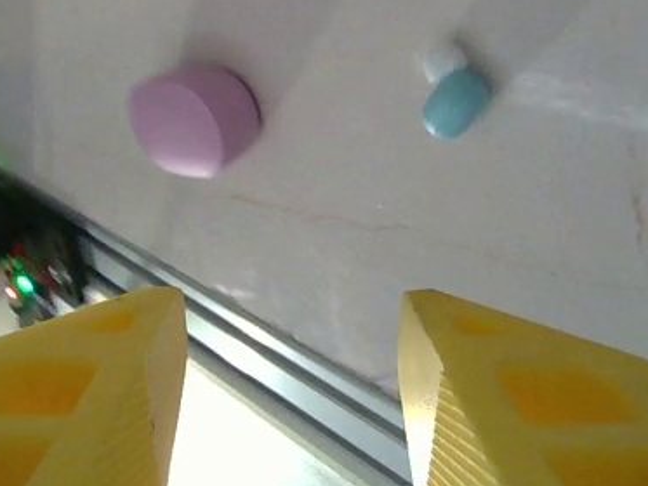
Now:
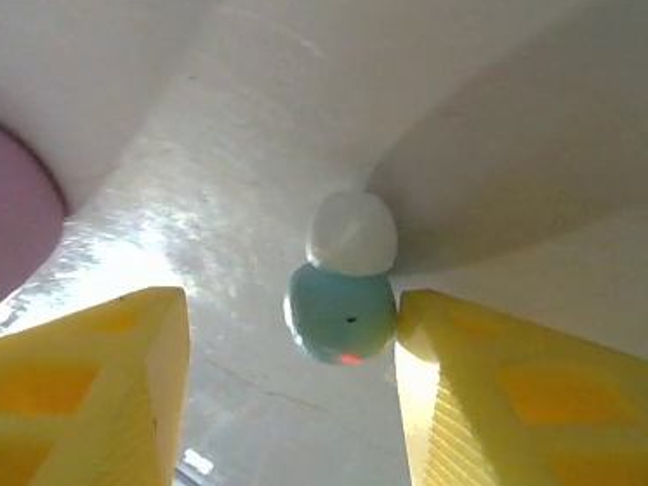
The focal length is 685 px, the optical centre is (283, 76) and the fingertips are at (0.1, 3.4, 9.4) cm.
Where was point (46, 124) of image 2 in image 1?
[256, 56]
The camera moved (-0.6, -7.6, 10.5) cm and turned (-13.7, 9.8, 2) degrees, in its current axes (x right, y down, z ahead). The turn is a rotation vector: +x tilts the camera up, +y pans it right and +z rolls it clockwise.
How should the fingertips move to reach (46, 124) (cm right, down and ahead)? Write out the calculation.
Same point in image 1: (256, 56)
Lens distortion: small
Without the rotation = (256, 56) rotated by (13.7, -9.8, -2) degrees = (129, -112)
Shift in y = -112 - 124 = -236 px
Pixels from centre = -112 - 76 = -188 px
Depth = (focal length * move down - pixels from centre * move ahead) / shift = (685 * (-7.6) - (-188) * 10.5) / (-236) = (-5206 - (-1974)) / (-236) = -3232 / (-236) = 13.7 cm
Right of the camera = (x - centre x) * depth / focal length = (46 - 283) * 13.7 / 685 = -4.7 cm
Down from the camera = (y - centre y) * depth / focal length = (124 - 76) * 13.7 / 685 = 1.0 cm
Offset = (right, down, depth) - fingertips = (-4.7, 1.0, 13.7) - (0.1, 3.4, 9.4) = (-4.8, -2.4, 4.3) cm
If I closed now, would that point be between the fingertips? no
